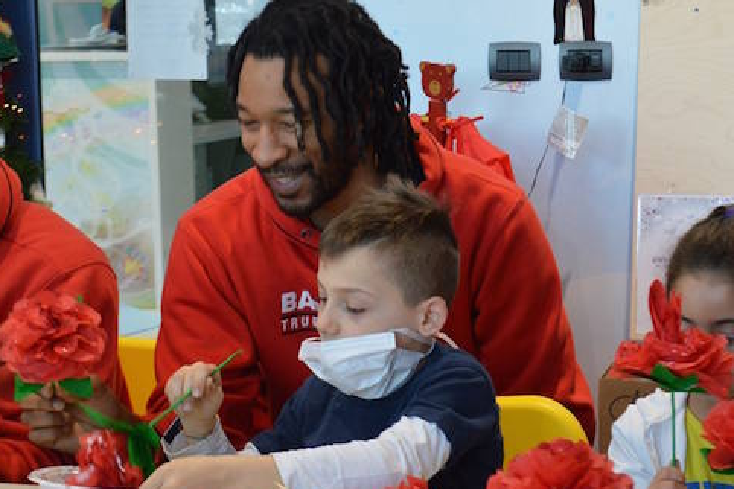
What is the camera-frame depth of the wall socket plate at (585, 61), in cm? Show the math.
Edges: (558, 61), (612, 61)
Physical span parallel to the image plane ≈ 16.2 cm
Span in the image = 612 - 558 = 54 px
Focal length ≈ 1160 px
Depth = focal length * physical span / span in the image = 1160 * 16.2 / 54 = 348.0 cm
